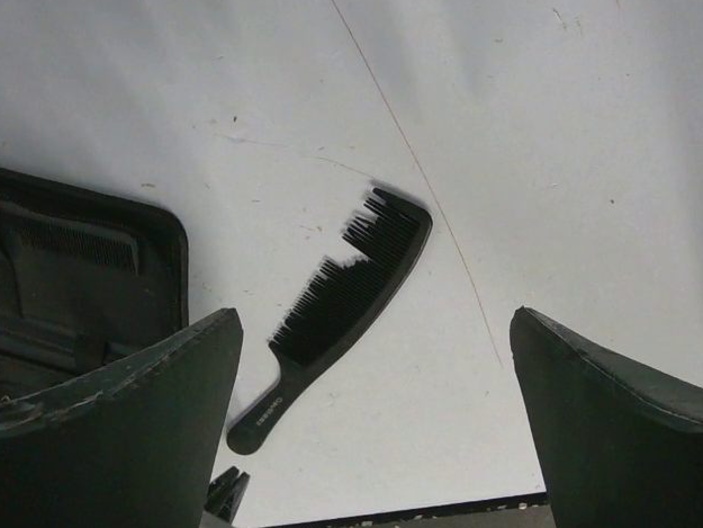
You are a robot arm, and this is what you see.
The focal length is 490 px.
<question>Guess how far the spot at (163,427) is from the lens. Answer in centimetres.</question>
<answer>The depth is 9.9 centimetres.</answer>
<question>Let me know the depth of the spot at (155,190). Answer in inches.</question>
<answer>I'd say 9.2 inches.</answer>
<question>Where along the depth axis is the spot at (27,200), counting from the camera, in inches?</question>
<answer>It's about 9.5 inches away.</answer>
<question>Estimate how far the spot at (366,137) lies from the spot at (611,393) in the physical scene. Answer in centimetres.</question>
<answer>It comes to 14.2 centimetres.</answer>
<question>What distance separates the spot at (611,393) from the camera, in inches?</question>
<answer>Looks like 3.4 inches.</answer>
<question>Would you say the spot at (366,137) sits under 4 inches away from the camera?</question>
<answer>no</answer>
